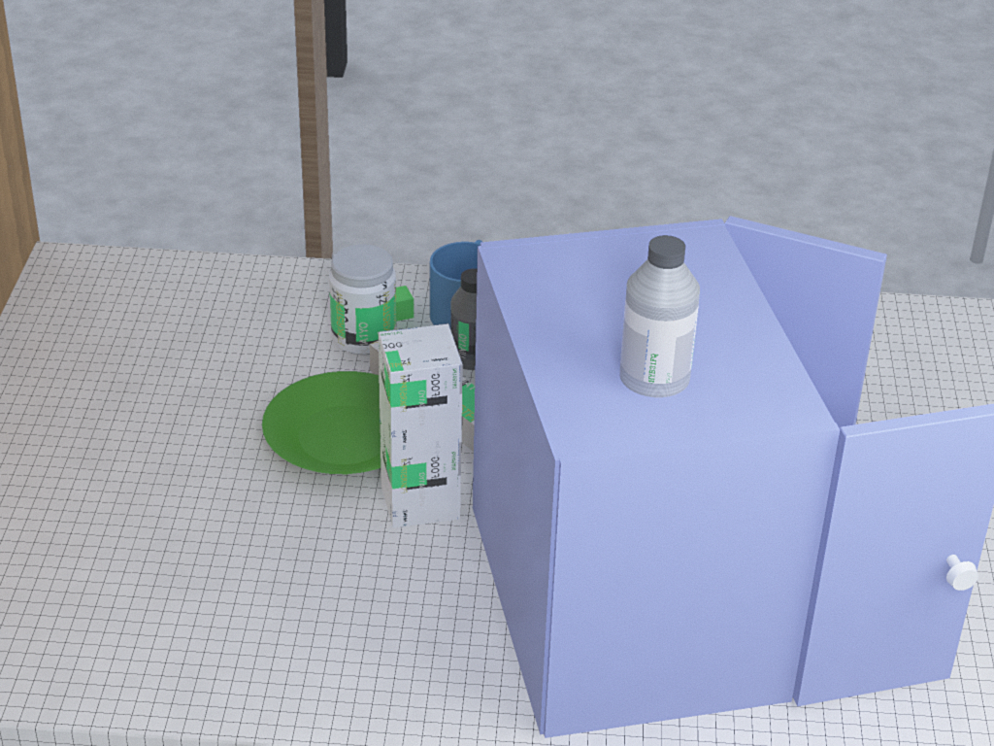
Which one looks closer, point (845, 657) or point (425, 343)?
point (845, 657)

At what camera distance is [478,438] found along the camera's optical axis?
184.0 centimetres

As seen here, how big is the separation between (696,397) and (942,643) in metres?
0.372

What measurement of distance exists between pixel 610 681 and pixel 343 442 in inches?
18.97

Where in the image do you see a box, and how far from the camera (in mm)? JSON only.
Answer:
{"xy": [420, 424], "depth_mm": 1819}

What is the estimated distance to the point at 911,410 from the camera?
2070mm

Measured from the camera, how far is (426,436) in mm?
1830

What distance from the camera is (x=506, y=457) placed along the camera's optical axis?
1.696 metres

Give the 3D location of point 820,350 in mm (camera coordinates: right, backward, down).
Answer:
(317, -1804, -22)

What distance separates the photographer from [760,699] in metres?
1.708

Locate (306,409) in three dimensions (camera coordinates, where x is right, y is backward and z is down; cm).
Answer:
(-21.0, -203.3, 4.0)

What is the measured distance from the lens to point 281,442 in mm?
1976

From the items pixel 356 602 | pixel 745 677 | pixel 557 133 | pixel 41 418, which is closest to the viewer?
pixel 745 677

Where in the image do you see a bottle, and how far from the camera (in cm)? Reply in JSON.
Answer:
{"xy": [659, 322], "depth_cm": 150.0}

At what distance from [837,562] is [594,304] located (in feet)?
1.023

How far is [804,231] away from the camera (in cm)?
388.9

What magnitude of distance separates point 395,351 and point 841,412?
1.468 ft

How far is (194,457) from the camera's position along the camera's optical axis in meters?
1.977

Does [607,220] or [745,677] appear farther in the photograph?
[607,220]
